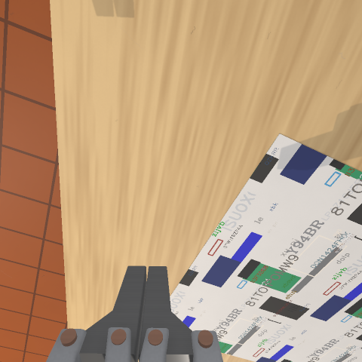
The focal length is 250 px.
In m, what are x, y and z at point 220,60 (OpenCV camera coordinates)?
(0.019, -0.058, 0.122)

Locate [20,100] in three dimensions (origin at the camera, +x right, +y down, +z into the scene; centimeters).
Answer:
(-8.6, -4.3, 13.0)

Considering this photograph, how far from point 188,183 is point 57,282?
5.51 inches

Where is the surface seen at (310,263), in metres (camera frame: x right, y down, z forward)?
(0.096, 0.061, 0.189)

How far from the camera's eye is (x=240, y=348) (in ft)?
0.803

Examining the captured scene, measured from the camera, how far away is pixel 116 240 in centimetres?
17.7

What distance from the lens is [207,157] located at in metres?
0.147

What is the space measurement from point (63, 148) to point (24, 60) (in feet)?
0.154

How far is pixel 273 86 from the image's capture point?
0.128 meters

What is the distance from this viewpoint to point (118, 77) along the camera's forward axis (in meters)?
0.125

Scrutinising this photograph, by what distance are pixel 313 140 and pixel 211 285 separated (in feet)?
0.429

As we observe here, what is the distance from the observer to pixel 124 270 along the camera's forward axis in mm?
192

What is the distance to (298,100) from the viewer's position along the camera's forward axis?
13.2 centimetres

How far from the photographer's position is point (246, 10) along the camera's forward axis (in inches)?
4.42

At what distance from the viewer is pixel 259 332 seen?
0.759 ft

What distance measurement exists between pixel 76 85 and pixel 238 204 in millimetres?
117

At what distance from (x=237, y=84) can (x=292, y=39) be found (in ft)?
0.100

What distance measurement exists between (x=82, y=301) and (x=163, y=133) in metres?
0.166
